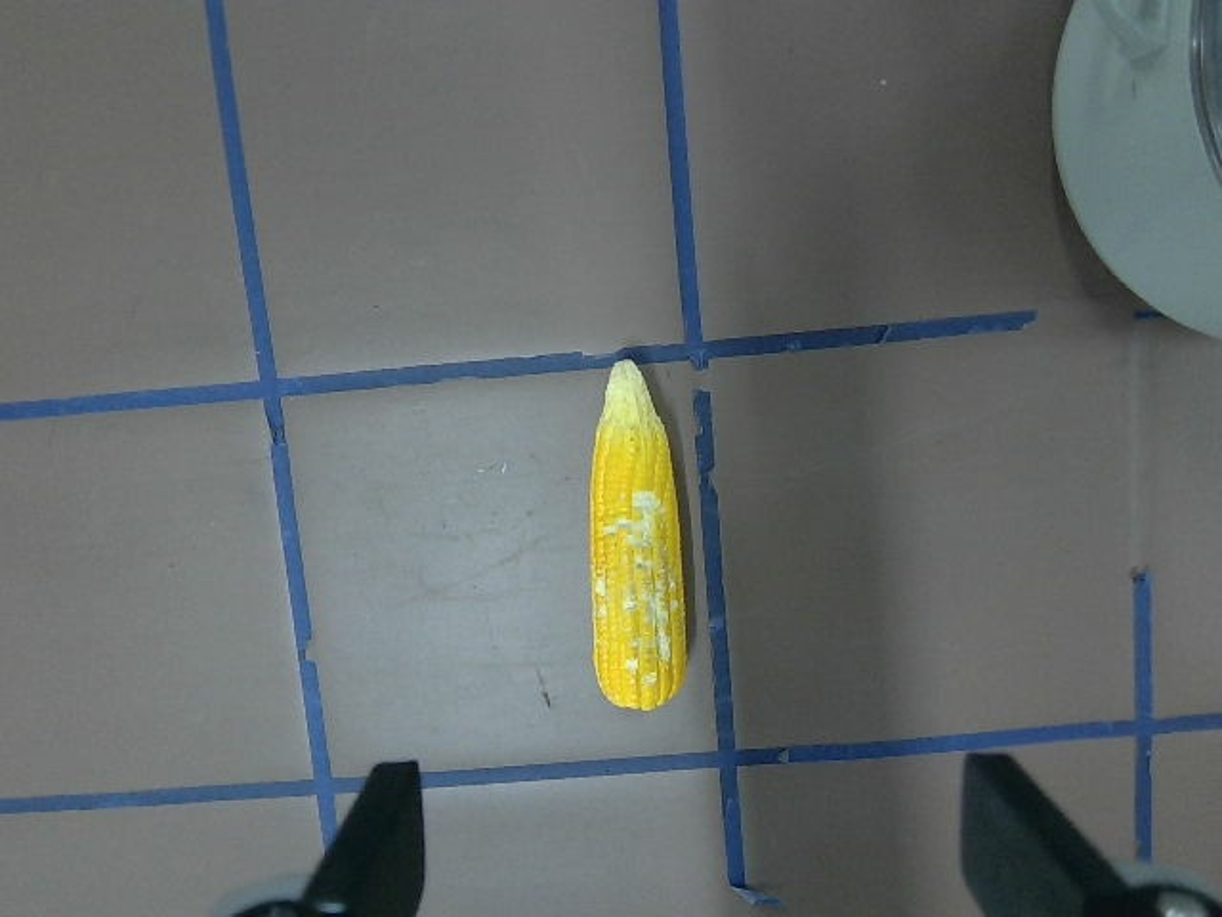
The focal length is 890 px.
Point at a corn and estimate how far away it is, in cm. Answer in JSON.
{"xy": [634, 507], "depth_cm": 44.3}
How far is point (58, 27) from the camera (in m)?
0.463
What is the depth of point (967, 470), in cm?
48.4
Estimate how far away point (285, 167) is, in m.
0.471
